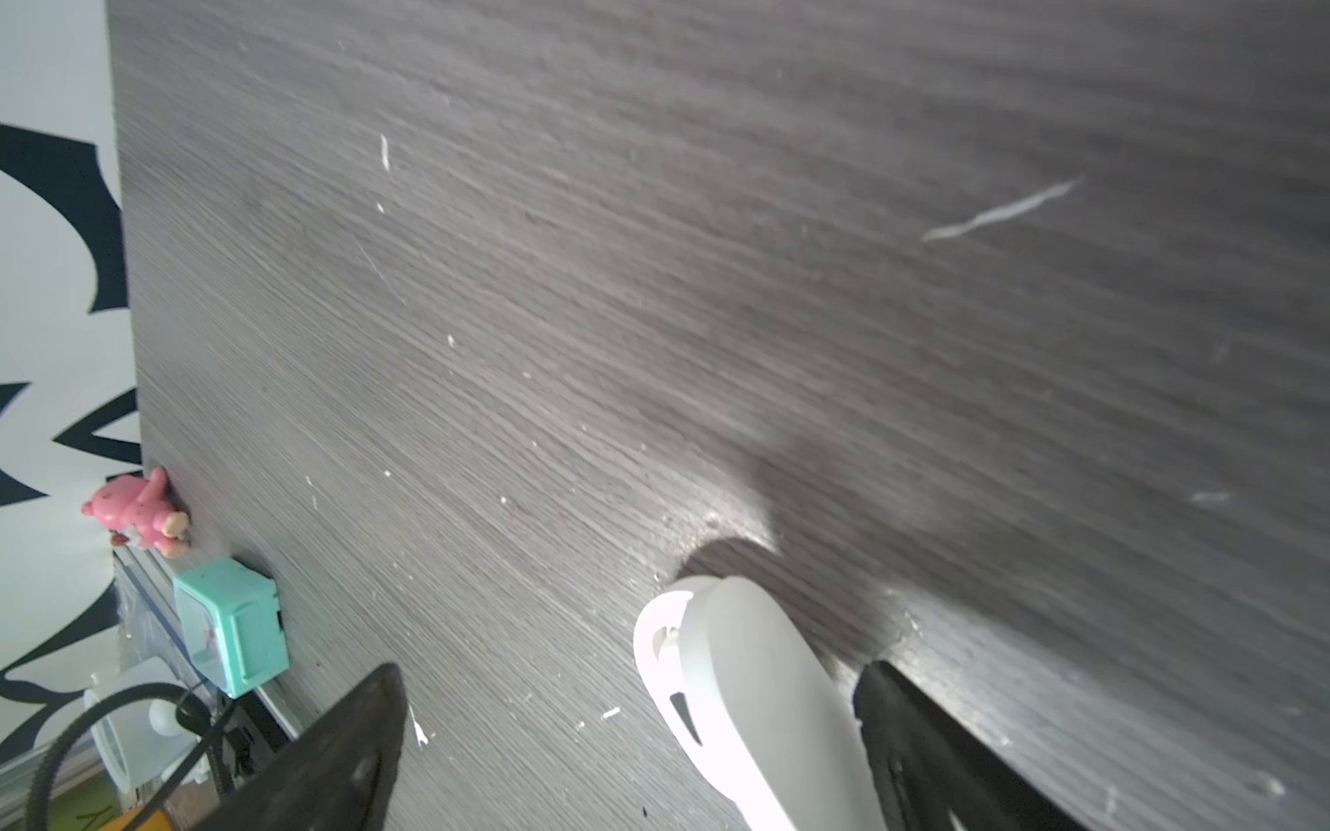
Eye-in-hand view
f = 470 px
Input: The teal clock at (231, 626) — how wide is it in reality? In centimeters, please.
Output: approx. 6.2 centimeters
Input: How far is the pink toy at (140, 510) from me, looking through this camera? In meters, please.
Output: approx. 0.320 meters
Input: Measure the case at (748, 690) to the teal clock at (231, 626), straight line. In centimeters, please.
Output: approx. 31.2 centimeters
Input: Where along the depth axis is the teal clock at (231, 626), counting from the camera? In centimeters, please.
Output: approx. 26.4 centimeters
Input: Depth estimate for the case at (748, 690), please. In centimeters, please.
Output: approx. 8.7 centimeters
